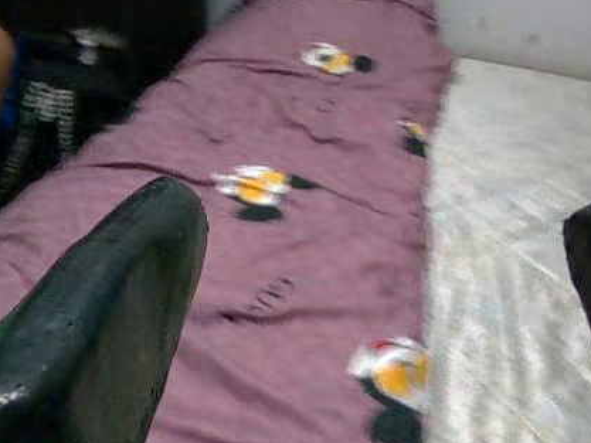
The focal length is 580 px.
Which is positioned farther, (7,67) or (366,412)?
(7,67)

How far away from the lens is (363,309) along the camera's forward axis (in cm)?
57.0

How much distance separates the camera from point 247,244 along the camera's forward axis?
647 millimetres

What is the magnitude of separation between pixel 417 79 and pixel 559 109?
0.961 ft

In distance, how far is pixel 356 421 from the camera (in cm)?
46.5

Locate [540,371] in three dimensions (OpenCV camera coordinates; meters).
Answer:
(0.234, 0.143, 0.548)

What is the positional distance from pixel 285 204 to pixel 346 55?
502 mm

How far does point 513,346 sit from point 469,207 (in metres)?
0.248

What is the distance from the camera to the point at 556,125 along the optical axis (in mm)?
1019

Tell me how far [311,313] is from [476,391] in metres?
0.167

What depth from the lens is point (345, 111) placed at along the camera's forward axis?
0.906 metres

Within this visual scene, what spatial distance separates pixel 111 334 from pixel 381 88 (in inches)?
38.76

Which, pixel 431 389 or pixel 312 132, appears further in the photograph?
pixel 312 132

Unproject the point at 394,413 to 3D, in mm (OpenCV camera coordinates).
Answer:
(80, 154, 472)

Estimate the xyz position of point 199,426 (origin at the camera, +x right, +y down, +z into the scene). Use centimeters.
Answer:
(-7.1, 15.4, 45.4)

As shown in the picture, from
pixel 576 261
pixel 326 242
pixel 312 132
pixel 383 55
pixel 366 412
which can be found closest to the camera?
pixel 576 261

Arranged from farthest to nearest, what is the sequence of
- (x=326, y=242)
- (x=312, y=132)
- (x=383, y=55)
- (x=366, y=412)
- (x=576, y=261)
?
(x=383, y=55) → (x=312, y=132) → (x=326, y=242) → (x=366, y=412) → (x=576, y=261)

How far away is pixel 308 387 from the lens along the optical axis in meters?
0.490

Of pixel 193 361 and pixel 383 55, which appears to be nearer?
pixel 193 361

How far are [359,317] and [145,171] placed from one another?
354mm

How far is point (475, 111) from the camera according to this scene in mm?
1043

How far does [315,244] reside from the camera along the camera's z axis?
0.651 metres

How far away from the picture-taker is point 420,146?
2.726ft
